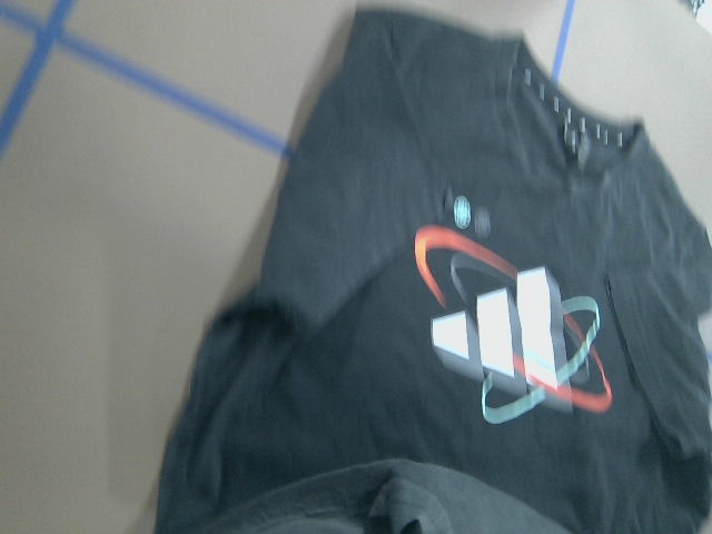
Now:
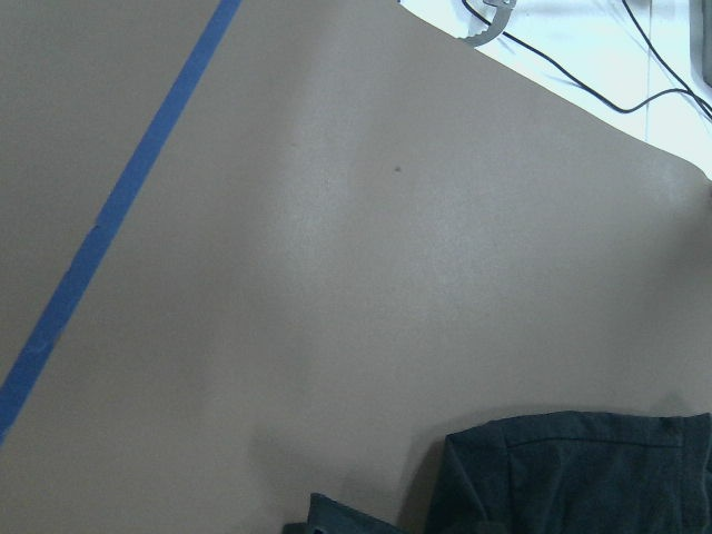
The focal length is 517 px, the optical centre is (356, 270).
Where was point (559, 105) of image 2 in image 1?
out of view
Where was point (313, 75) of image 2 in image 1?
out of view
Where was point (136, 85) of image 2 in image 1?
out of view
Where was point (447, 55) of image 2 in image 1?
out of view
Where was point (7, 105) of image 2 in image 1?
out of view
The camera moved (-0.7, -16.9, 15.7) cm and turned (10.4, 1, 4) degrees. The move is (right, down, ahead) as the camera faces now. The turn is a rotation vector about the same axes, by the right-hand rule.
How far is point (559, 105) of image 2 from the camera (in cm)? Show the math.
Same point in image 1: out of view, so can't triangulate
Estimated depth: about 38.8 cm
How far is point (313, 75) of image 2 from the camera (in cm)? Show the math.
Same point in image 1: out of view, so can't triangulate
Estimated depth: about 33.2 cm
